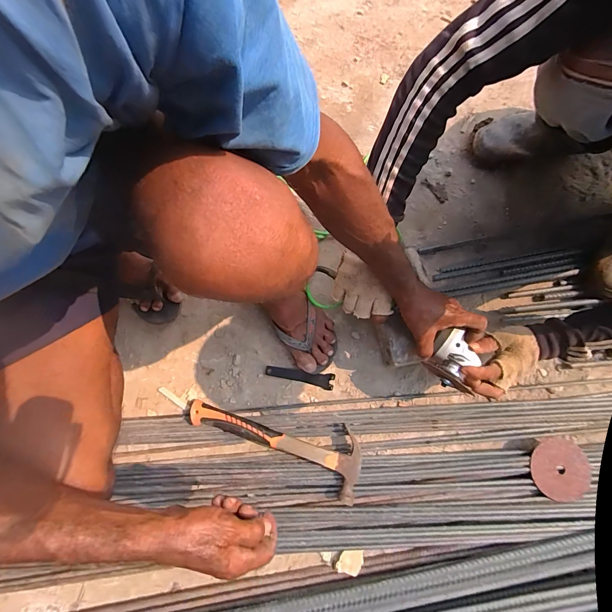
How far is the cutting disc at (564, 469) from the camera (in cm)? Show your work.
Opposite edges: (560, 436), (560, 502)
Actual size across the view ≈ 11.9 cm
Size in the image = 502 - 436 = 66 px
Focal length ≈ 330 px
Depth = focal length × actual size / size in the image = 330 × 11.9 / 66 = 59.5 cm
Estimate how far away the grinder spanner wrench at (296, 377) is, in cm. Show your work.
Opposite edges: (264, 370), (334, 379)
Actual size across the view ≈ 13.9 cm
Size in the image = √((334 - 264)² + (379 - 370)²) = 71 px
Depth = focal length × actual size / size in the image = 330 × 13.9 / 71 = 64.6 cm
